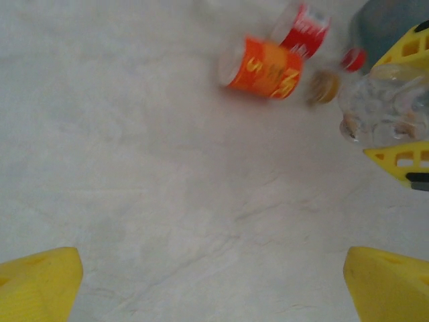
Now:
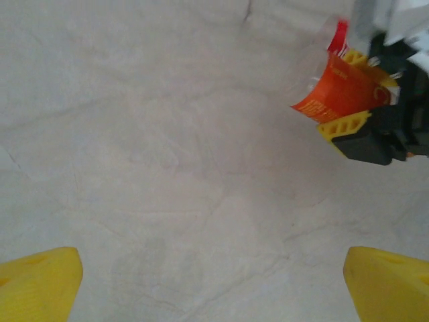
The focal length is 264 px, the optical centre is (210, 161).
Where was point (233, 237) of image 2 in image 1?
[181, 216]
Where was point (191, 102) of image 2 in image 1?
[138, 66]
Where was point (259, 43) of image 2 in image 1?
[218, 8]
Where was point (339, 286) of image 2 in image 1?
[287, 264]
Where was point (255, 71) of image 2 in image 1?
[211, 38]
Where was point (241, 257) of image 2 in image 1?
[189, 237]
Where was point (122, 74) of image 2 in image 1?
[53, 26]
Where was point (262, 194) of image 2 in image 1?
[214, 171]
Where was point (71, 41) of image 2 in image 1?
out of view
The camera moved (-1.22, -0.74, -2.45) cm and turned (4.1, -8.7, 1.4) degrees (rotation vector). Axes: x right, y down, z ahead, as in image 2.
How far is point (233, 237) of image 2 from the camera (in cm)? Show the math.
Same point in image 1: (181, 216)
Lens distortion: small
Without the rotation = (181, 216) rotated by (-4.1, 8.7, -1.4) degrees = (223, 236)
Parallax in x = 223 - 233 = -10 px
Pixels from centre = 223 - 210 = 13 px
Depth = (focal length * move right - pixels from centre * move ahead) / parallax = (264 * (-1.22) - 13 * (-2.45)) / (-10) = (-322.08 - (-31.85)) / (-10) = -290.23 / (-10) = 29.0 cm
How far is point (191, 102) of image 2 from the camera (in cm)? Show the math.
Same point in image 1: (138, 66)
Lens distortion: small
Without the rotation = (138, 66) rotated by (-4.1, 8.7, -1.4) degrees = (179, 90)
Parallax in x = 179 - 191 = -12 px
Pixels from centre = 179 - 210 = -31 px
Depth = (focal length * move right - pixels from centre * move ahead) / parallax = (264 * (-1.22) - (-31) * (-2.45)) / (-12) = (-322.08 - 75.95) / (-12) = -398.03 / (-12) = 33.2 cm
